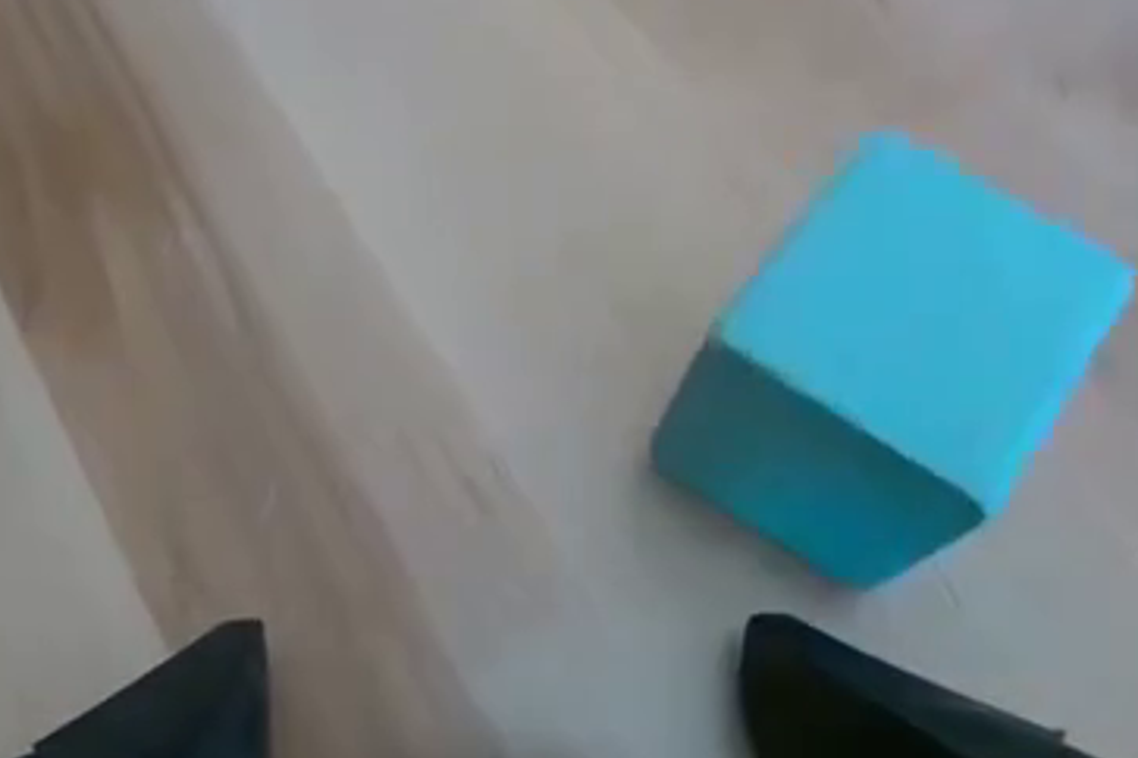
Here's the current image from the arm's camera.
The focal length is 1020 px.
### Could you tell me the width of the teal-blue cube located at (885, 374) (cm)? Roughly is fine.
Around 3 centimeters across.

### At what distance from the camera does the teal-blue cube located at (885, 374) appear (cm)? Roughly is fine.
9 centimeters from the camera.

